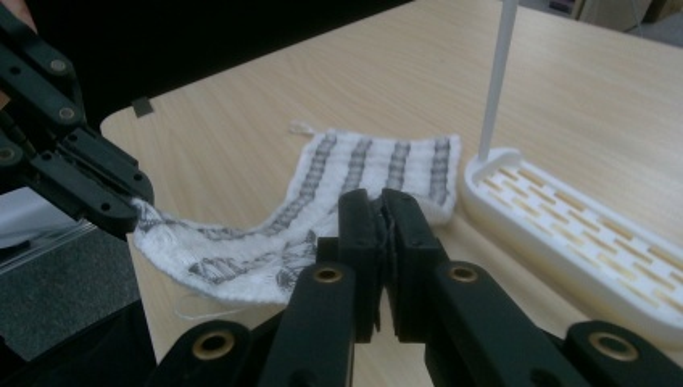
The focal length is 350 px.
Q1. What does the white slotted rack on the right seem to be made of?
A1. Plastic, by the look of it

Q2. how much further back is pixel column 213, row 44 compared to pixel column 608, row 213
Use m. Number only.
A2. 0.487

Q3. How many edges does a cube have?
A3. Twelve edges

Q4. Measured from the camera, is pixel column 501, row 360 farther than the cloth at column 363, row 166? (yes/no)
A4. no

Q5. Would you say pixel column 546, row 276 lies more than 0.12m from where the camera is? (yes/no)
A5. yes

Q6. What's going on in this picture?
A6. A black gripper in the foreground and another at the left are at a white and grey striped cloth on a table, with a white slotted rack standing to the right.

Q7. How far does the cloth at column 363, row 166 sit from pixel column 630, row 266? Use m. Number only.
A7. 0.196

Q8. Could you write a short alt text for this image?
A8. Black robotic grippers with a striped cloth on a light wooden table.

